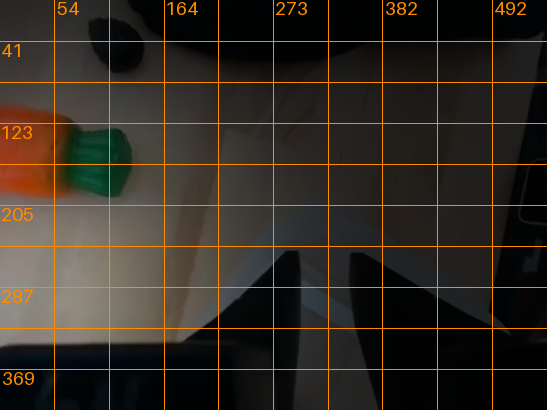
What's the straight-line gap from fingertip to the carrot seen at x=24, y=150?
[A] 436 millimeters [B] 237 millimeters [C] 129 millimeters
C
